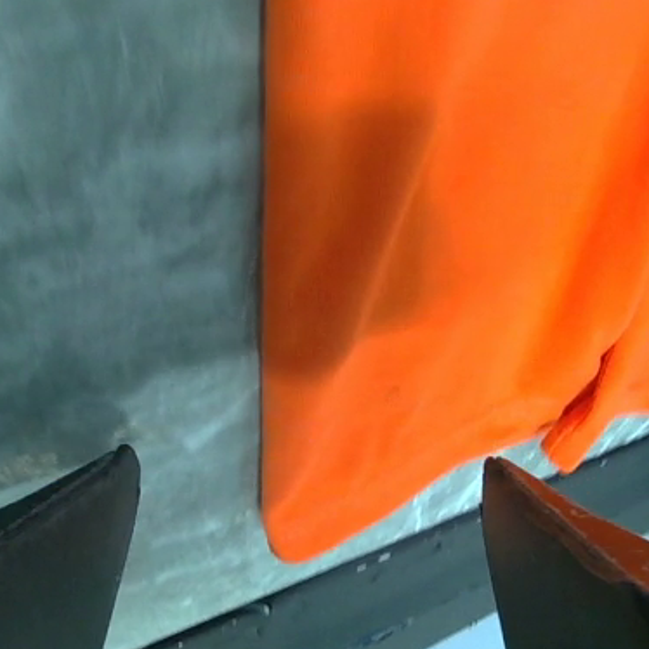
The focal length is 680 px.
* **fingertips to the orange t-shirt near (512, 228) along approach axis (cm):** 6
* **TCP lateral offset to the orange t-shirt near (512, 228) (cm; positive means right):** 5
